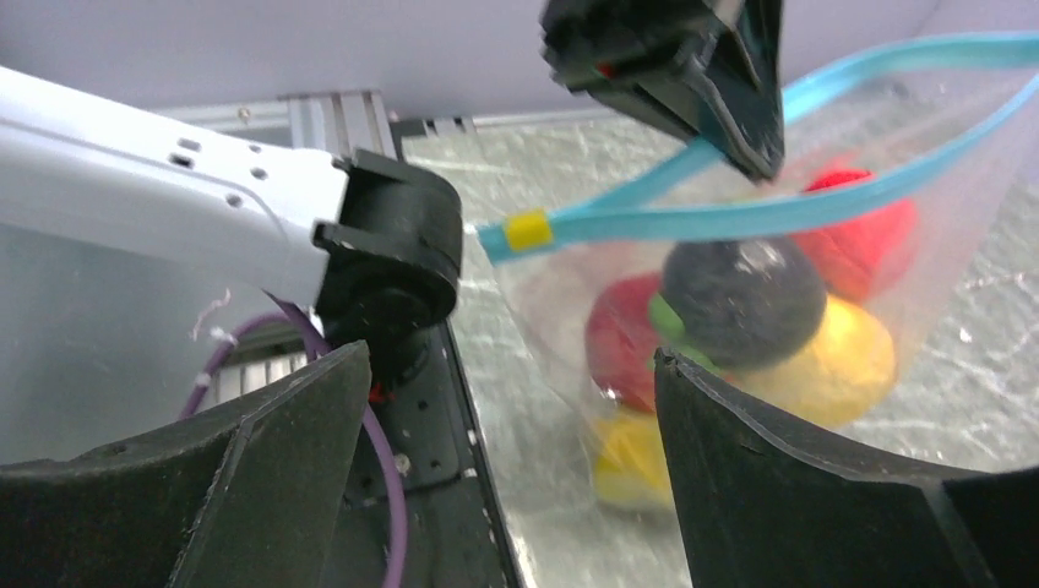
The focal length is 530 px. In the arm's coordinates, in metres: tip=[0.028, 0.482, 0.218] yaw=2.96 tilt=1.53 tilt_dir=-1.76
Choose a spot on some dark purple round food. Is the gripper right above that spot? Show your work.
Dark purple round food: pixel (741, 287)
Spot straight below the gripper: (479, 537)
Offset right in the image ≈ 0.104 m
Offset up in the image ≈ 0.069 m
Image right, in the arm's axes = (cos(yaw), sin(yaw)) = (cos(2.96), sin(2.96)) = (-0.984, 0.181)
Image up, in the arm's axes = (-sin(yaw), cos(yaw)) = (-0.181, -0.984)
Move = offset right × image right + offset up × image up = 0.104 × (-0.984, 0.181) + 0.069 × (-0.181, -0.984) = (-0.115, -0.049) m
Target = tip + move = (0.028, 0.482) + (-0.115, -0.049) = (-0.087, 0.433) m
Length of the move = √((-0.115)² + (-0.049)²) = 0.125 m
Lined up (within 0.02 m)? 0.125 ≥ 0.02, so no
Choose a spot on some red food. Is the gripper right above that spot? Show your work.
Red food: pixel (625, 348)
Spot straight below the gripper: (479, 537)
Offset right in the image ≈ 0.065 m
Offset up in the image ≈ 0.067 m
Image right, in the arm's axes = (cos(yaw), sin(yaw)) = (cos(2.96), sin(2.96)) = (-0.984, 0.181)
Image up, in the arm's axes = (-sin(yaw), cos(yaw)) = (-0.181, -0.984)
Move = offset right × image right + offset up × image up = 0.065 × (-0.984, 0.181) + 0.067 × (-0.181, -0.984) = (-0.076, -0.054) m
Target = tip + move = (0.028, 0.482) + (-0.076, -0.054) = (-0.048, 0.428) m
Length of the move = √((-0.076)² + (-0.054)²) = 0.093 m
Lined up (within 0.02 m)? 0.093 ≥ 0.02, so no
